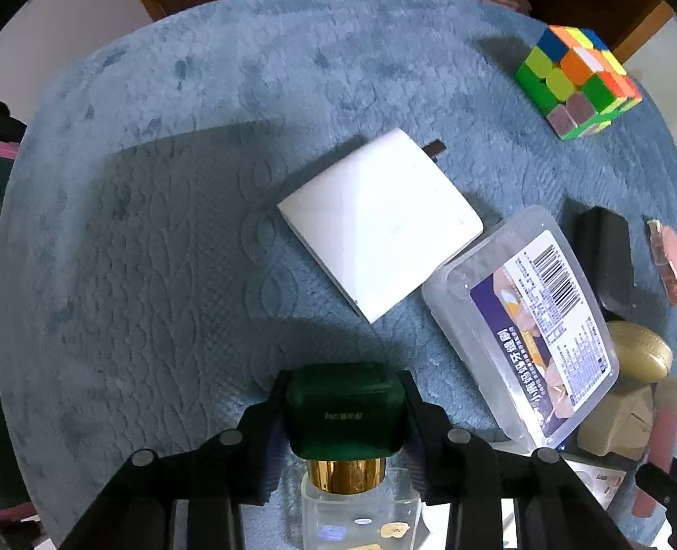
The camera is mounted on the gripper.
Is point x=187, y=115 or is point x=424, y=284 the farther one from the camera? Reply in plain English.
Probably point x=187, y=115.
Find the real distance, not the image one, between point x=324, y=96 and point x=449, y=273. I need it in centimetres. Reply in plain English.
The distance is about 10.7 centimeters.
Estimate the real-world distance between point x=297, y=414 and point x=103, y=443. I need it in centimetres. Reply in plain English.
About 13.3 centimeters, straight-line.
